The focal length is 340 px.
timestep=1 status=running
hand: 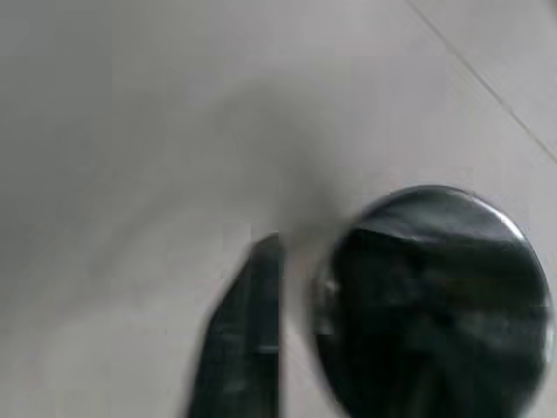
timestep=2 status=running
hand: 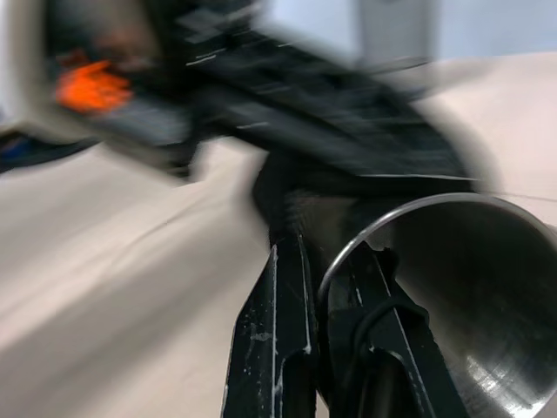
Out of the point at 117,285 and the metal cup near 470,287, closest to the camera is the metal cup near 470,287.
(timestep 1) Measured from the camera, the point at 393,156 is 0.19 m away.
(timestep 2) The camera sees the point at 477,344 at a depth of 0.09 m.
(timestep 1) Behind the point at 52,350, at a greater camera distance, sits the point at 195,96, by 0.04 m.
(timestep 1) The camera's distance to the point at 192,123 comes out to 0.16 m.
